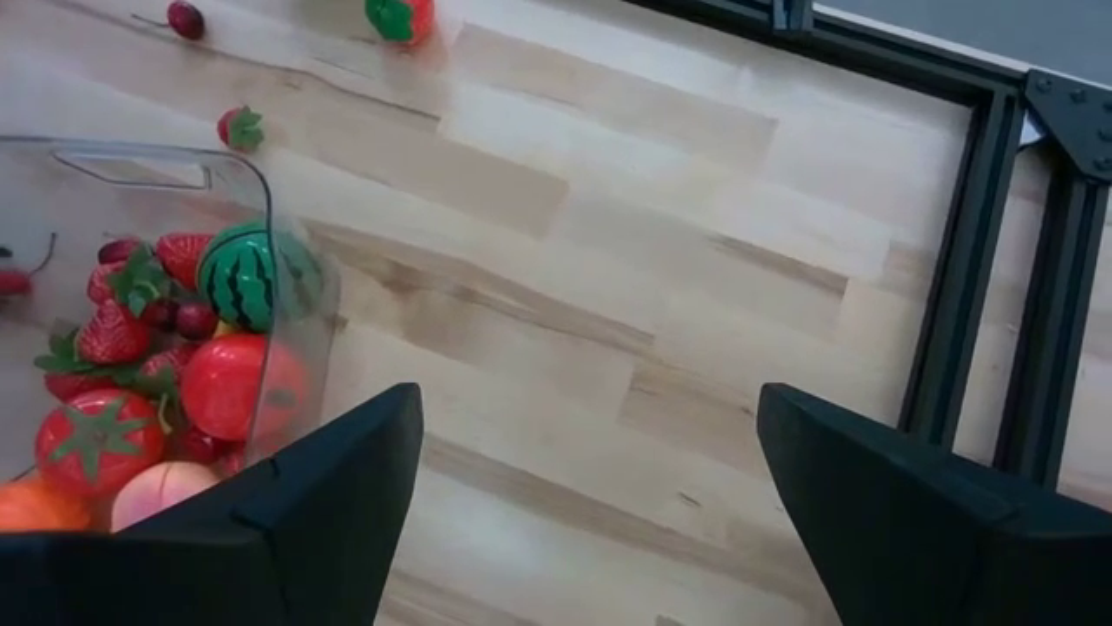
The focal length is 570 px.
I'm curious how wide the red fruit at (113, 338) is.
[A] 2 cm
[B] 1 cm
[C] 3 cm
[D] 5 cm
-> C
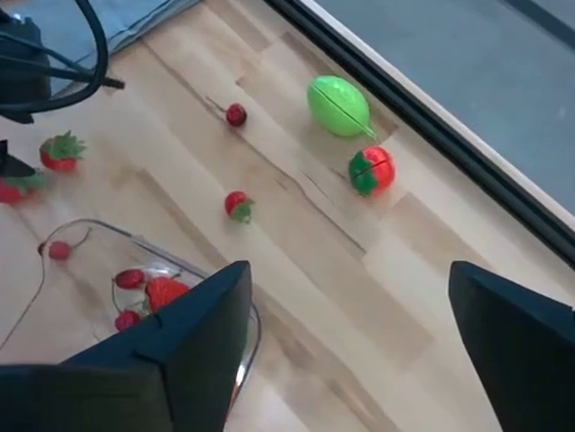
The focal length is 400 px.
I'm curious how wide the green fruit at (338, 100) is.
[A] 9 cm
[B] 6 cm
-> B
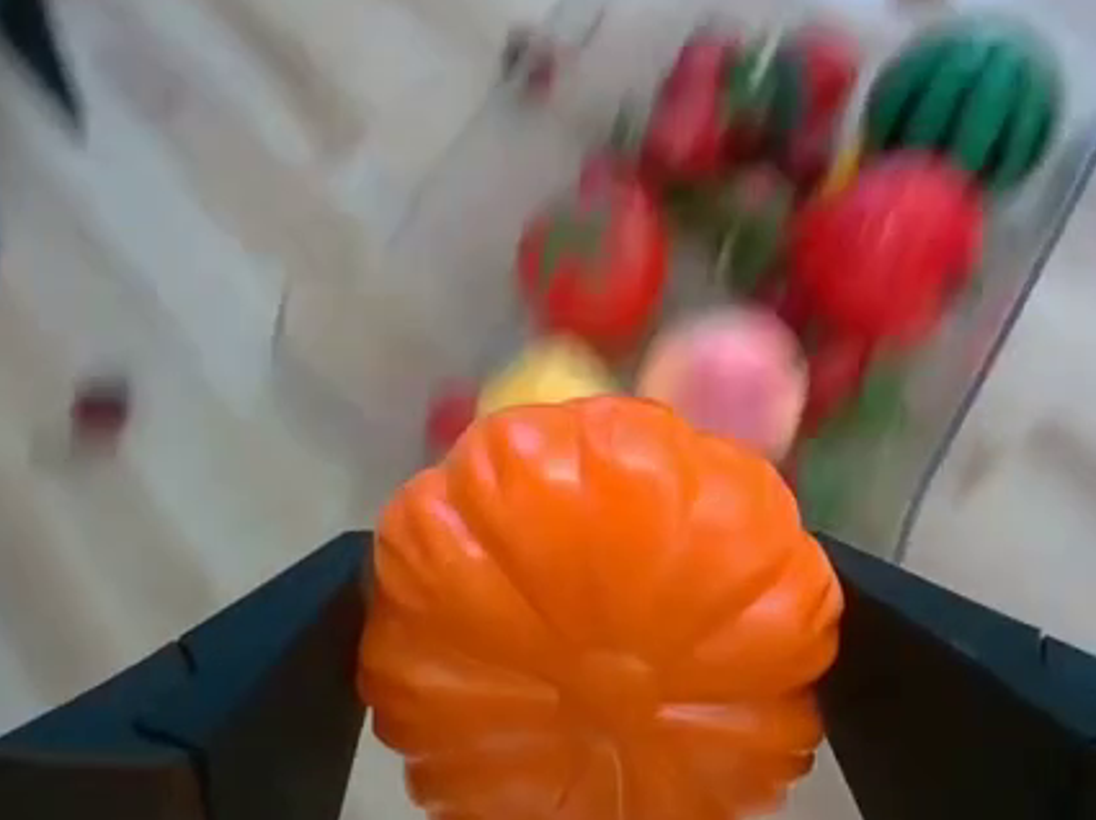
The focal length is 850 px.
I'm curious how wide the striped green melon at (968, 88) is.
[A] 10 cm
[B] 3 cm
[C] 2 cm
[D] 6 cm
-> D
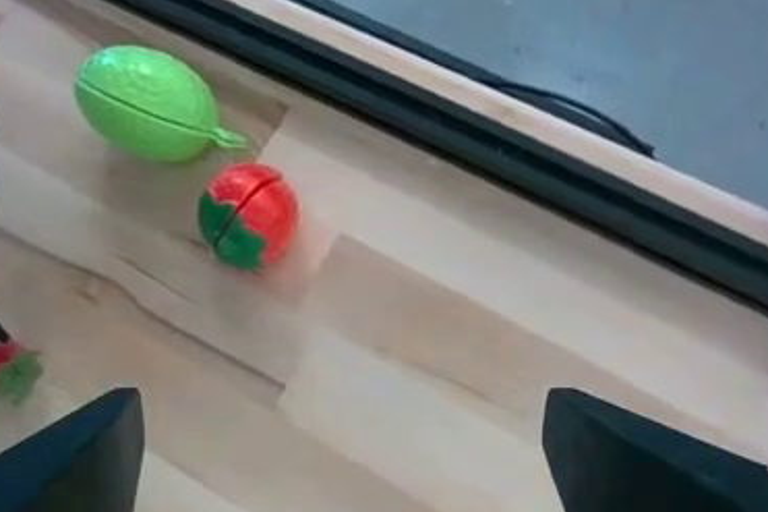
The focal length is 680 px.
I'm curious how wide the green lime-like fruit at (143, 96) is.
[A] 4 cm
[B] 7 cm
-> A
